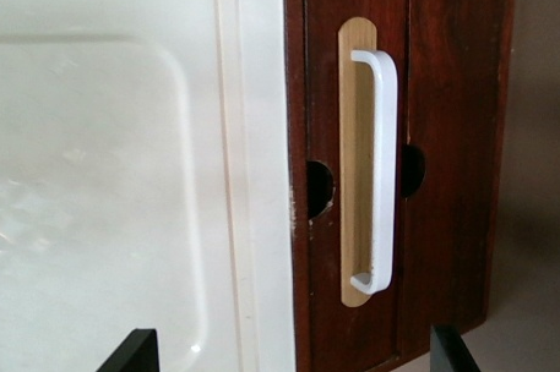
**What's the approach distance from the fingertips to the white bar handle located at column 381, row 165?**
Approximately 0.150m.

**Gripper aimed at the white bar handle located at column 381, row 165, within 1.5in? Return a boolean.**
False

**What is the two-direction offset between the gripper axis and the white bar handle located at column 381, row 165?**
Right: 0.049m, then up: 0.024m.

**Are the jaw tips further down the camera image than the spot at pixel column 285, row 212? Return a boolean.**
True.

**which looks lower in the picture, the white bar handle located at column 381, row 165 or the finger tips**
The finger tips.

